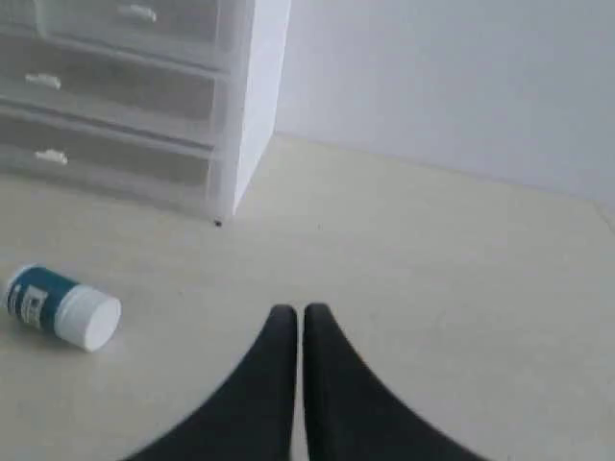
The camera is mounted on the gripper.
Robot, how far forward along the tool axis is the bottle at [62, 307] from your fingertips? Tell me briefly. Estimated 173 mm.
L/R offset to the bottle at [62, 307] from the tips? Tell me briefly. 158 mm left, approximately.
